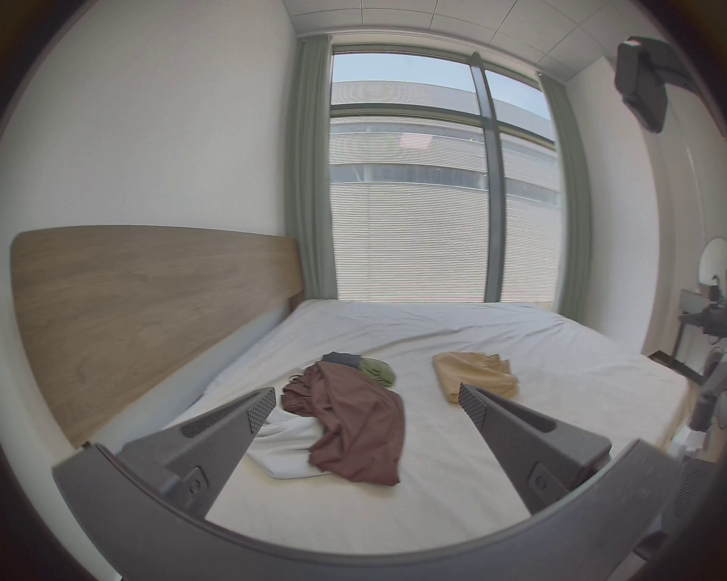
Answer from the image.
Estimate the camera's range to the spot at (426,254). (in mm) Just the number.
1566

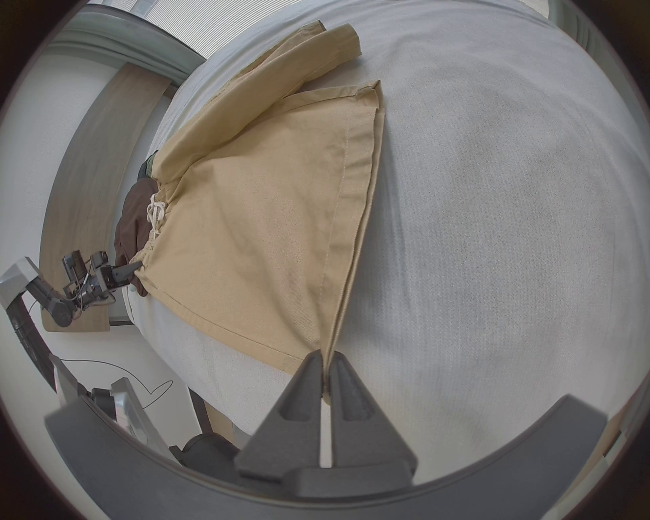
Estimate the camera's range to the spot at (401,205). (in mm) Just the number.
110

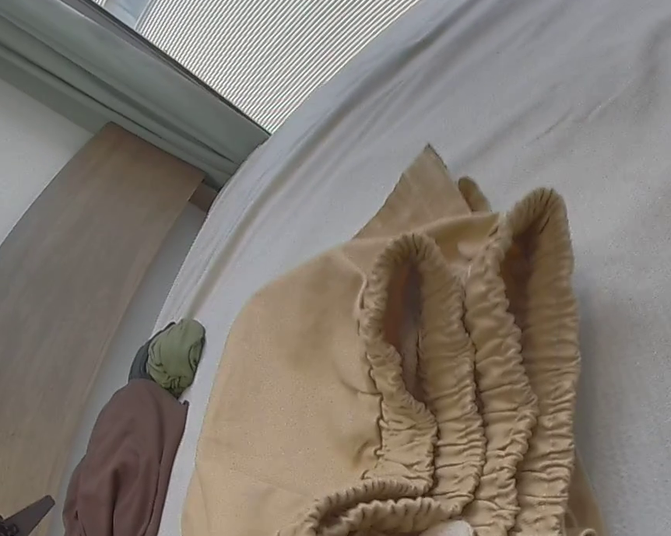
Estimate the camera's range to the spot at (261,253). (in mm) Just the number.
515

